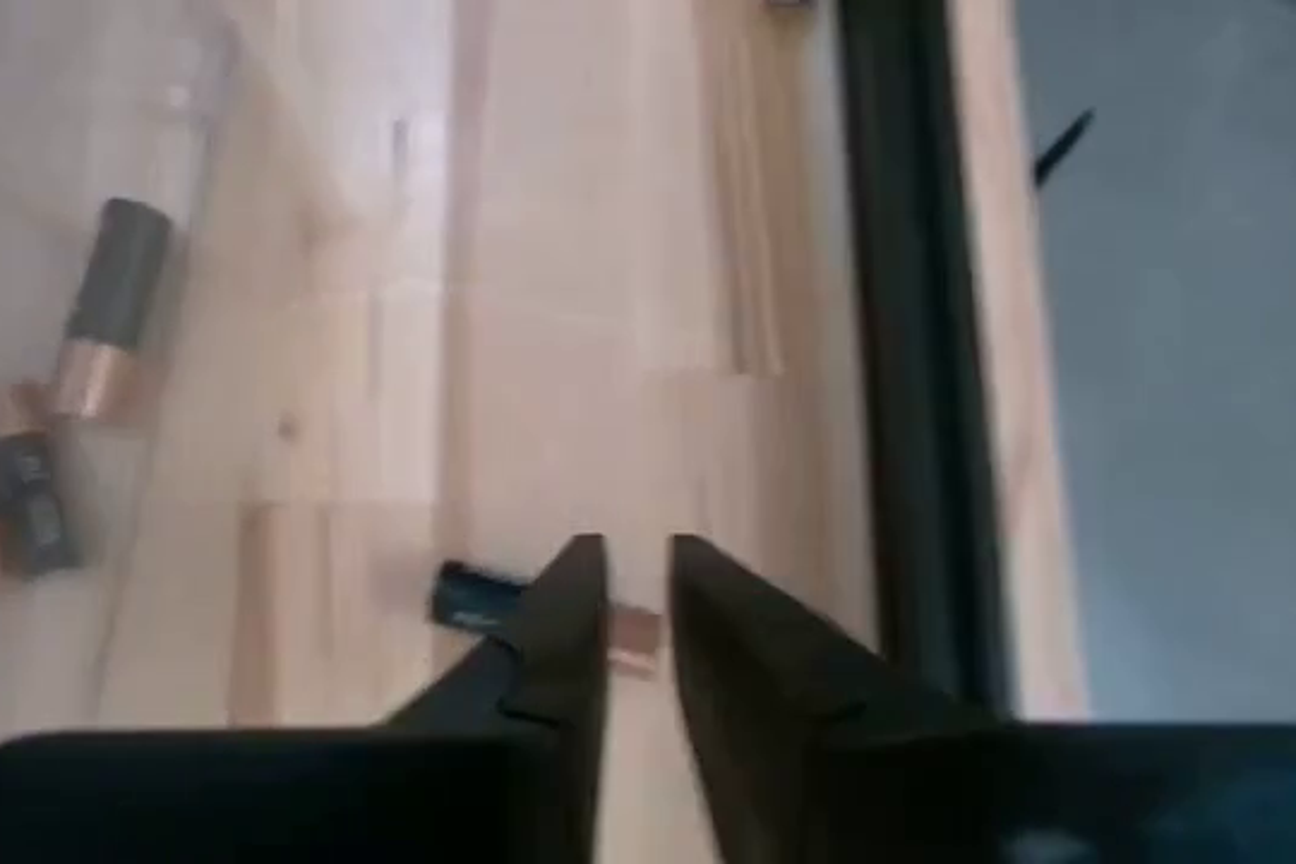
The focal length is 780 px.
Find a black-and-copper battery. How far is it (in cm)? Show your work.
Position in the image: (34, 514)
Edge pixels: (7, 386), (46, 571)
Apparent size = √((46 − 7)² + (571 − 386)²) = 189 px
Actual size ≈ 4.3 cm
Depth = focal length × actual size ÷ apparent size = 780 × 4.3 ÷ 189 = 17.7 cm
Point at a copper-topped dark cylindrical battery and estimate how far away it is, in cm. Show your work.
Position in the image: (104, 334)
Edge pixels: (82, 416), (140, 203)
Apparent size = √((140 − 82)² + (416 − 203)²) = 221 px
Actual size ≈ 5.2 cm
Depth = focal length × actual size ÷ apparent size = 780 × 5.2 ÷ 221 = 18.4 cm
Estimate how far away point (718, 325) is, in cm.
18.0
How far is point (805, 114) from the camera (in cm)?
18.9
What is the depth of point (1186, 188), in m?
1.029
